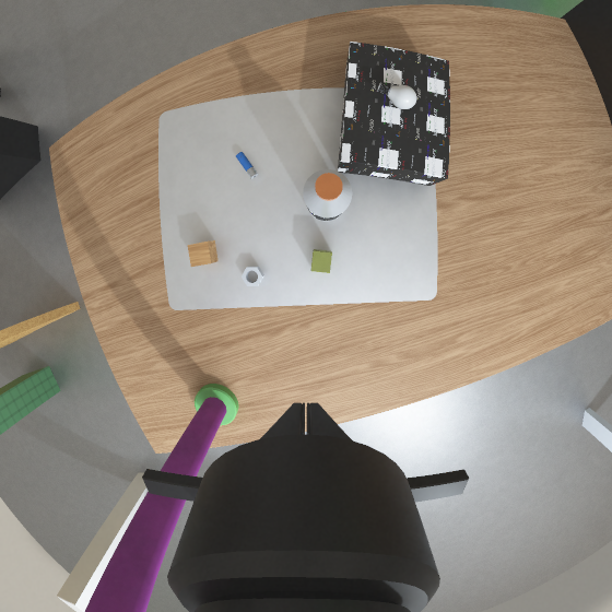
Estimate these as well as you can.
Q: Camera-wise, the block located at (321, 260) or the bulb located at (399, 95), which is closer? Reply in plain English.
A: The bulb sits closer.
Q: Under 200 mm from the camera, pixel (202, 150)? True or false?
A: false
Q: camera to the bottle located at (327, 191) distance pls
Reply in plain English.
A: Somewhere near 317 mm.
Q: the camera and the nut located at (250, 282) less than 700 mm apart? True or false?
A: true
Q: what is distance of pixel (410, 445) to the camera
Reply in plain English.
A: Pixel (410, 445) sits about 1319 mm away.
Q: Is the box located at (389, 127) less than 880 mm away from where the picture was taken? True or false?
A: true
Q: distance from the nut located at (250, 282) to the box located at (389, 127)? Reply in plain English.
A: My estimate is 333 mm.
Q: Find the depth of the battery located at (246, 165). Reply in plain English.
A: Approximately 472 mm.
